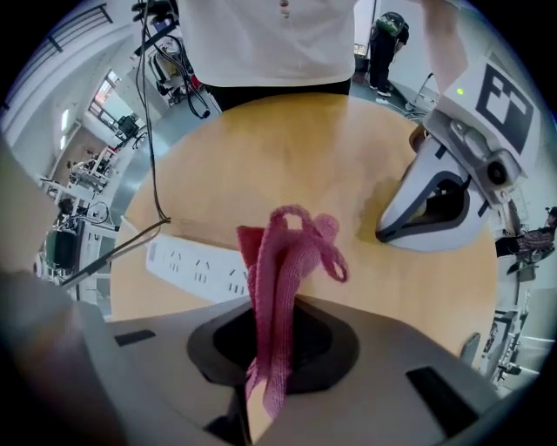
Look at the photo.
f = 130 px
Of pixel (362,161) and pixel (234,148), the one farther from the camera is pixel (234,148).
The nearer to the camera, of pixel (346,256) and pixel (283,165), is pixel (346,256).
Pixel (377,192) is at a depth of 5.6 in.
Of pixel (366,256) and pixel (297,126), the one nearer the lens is pixel (366,256).
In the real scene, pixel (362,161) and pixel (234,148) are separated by 7.6 in, point to point.
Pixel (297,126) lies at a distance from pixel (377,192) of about 6.3 in.
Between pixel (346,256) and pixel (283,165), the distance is 5.3 in.
